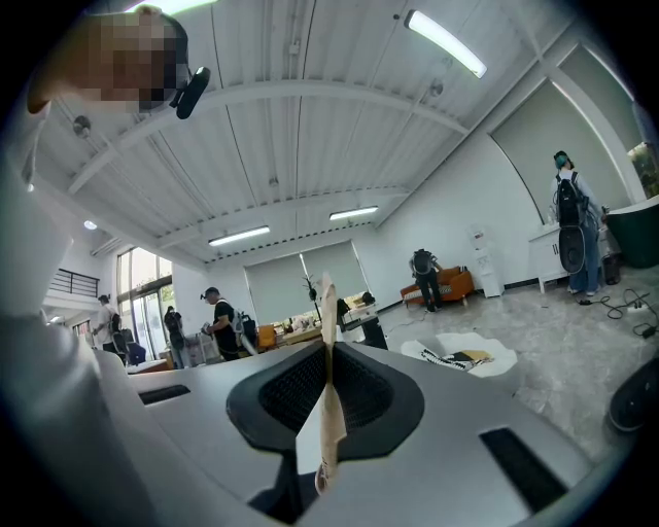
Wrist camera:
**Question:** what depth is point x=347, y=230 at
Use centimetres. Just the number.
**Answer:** 512.0

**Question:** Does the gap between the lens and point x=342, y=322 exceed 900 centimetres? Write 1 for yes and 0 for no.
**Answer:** 0

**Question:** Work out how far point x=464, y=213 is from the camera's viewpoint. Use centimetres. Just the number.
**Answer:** 241.0

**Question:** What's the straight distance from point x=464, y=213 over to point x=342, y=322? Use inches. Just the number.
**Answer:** 150.4

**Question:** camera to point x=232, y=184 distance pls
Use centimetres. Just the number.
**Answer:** 191.5

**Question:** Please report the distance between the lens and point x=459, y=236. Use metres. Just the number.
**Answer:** 2.639

